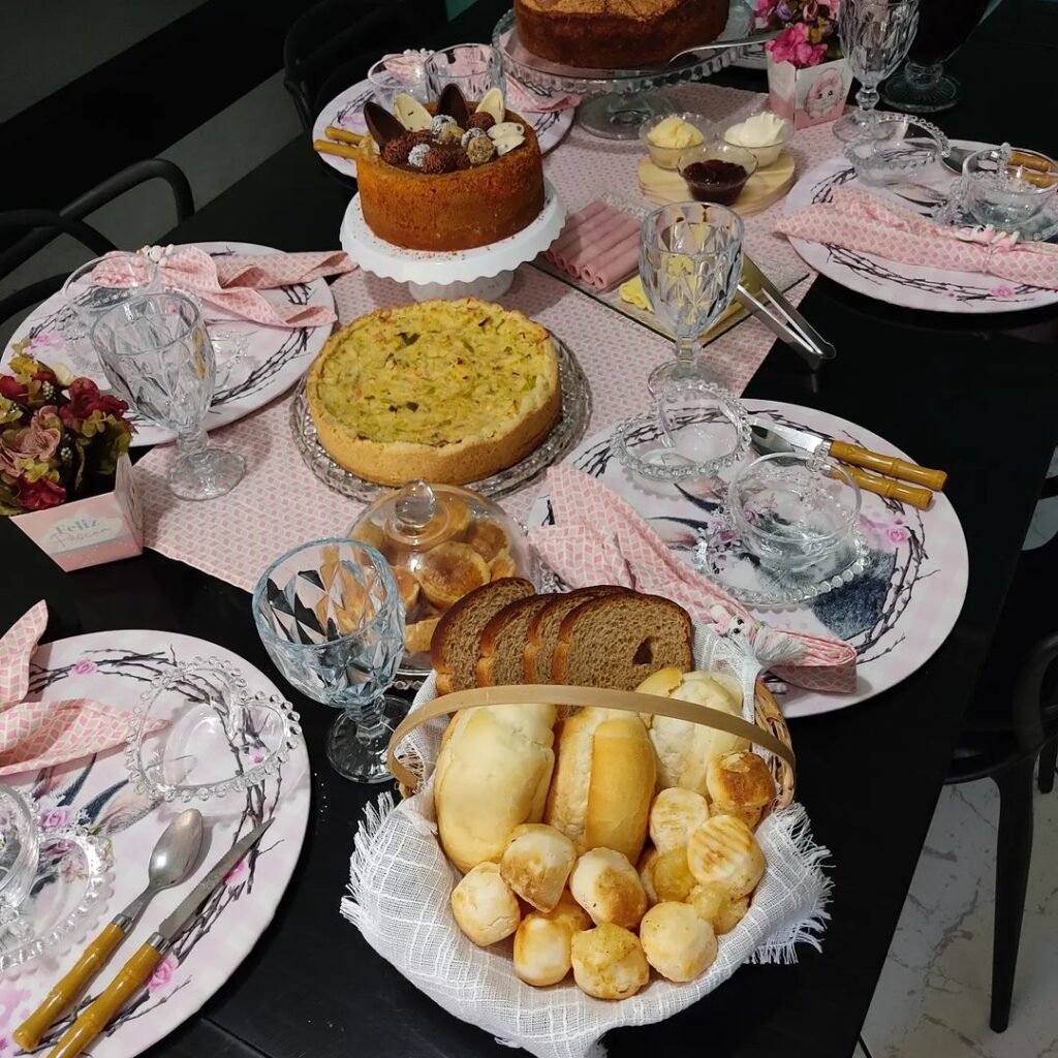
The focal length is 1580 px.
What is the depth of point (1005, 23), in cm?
193.8
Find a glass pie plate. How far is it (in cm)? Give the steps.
Position in the image: (487, 486)
Edges: (307, 465), (586, 423)
Size in pixels = √((586 − 307)² + (465 − 423)²) = 282 px
Actual size ≈ 25.0 cm
Depth = focal length × actual size ÷ size in pixels = 1580 × 25.0 ÷ 282 = 140.1 cm
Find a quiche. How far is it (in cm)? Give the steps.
Position in the image: (435, 391)
Edges: (310, 407), (558, 376)
Size in pixels = √((558 − 310)² + (407 − 376)²) = 250 px
Actual size ≈ 21.9 cm
Depth = focal length × actual size ÷ size in pixels = 1580 × 21.9 ÷ 250 = 138.4 cm
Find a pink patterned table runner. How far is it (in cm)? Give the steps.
Position in the image: (543, 298)
Edges: (163, 552), (830, 149)
Size in pixels = √((830 − 163)² + (552 − 149)²) = 779 px
Actual size ≈ 72.0 cm
Depth = focal length × actual size ÷ size in pixels = 1580 × 72.0 ÷ 779 = 146.0 cm
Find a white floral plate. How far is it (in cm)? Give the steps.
Position in the image: (849, 613)
Edges: (577, 450), (955, 622)
Size in pixels = √((955 − 577)² + (622 − 450)²) = 415 px
Actual size ≈ 32.1 cm
Depth = focal length × actual size ÷ size in pixels = 1580 × 32.1 ÷ 415 = 122.2 cm
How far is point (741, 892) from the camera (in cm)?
98.9
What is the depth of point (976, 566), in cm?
124.8
